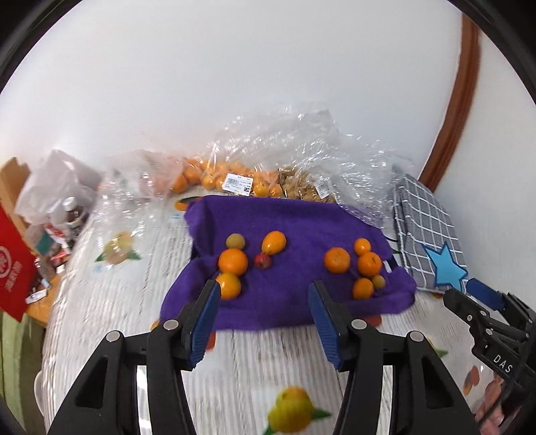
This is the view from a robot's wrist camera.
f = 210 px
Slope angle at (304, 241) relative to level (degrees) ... 1°
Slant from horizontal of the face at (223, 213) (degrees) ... 41°
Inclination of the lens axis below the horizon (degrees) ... 42°
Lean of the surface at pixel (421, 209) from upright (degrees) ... 67°
